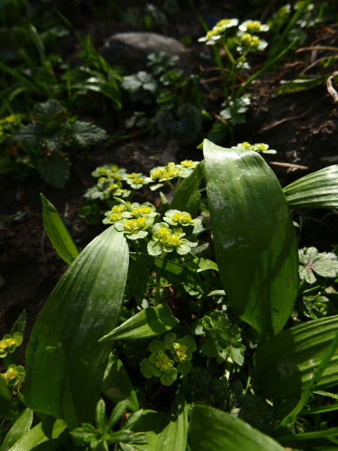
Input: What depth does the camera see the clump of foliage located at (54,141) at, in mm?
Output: approximately 364 mm
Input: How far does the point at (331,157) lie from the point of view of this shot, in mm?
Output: approximately 326 mm
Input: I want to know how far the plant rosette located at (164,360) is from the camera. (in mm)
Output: approximately 238 mm
